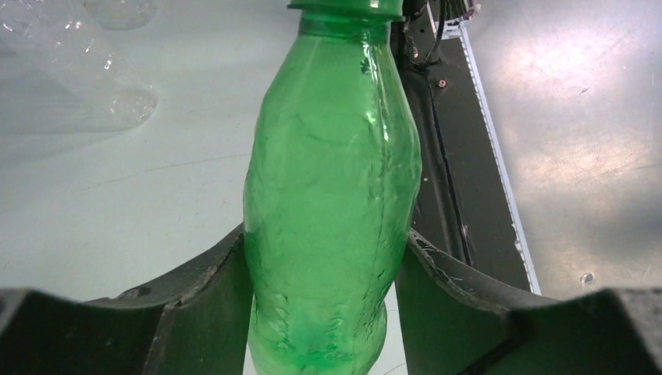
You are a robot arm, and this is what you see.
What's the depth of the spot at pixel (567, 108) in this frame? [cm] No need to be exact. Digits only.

42

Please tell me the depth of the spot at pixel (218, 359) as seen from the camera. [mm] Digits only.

92

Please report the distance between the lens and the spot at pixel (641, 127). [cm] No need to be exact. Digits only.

41

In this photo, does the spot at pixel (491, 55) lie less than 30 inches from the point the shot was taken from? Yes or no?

Yes

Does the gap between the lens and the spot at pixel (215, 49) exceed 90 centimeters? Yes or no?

No

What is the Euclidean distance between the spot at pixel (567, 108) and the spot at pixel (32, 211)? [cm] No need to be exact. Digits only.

65

